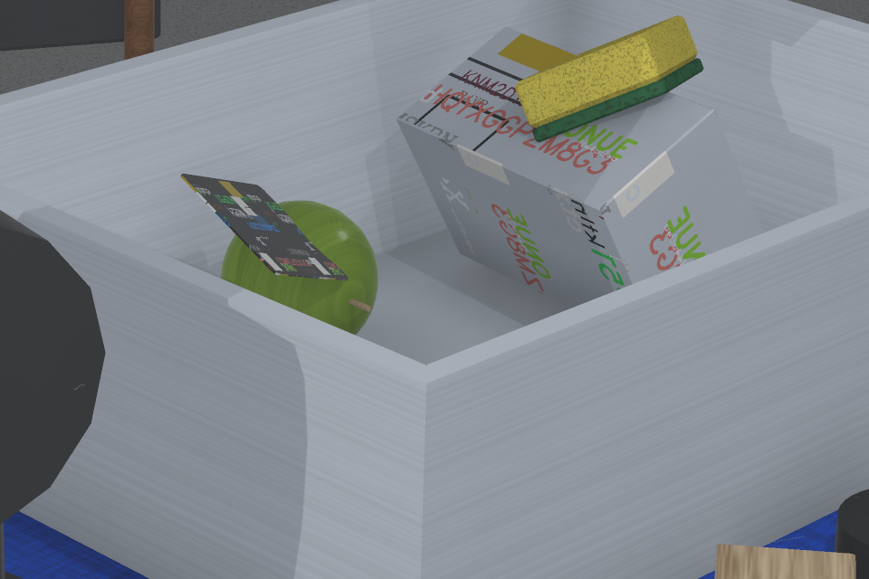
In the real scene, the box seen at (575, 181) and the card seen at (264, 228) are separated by 0.13 m, point to point.
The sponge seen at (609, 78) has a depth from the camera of 1.32 m.
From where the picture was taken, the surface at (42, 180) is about 1.29 m away.
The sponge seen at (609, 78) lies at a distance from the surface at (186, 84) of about 0.17 m.
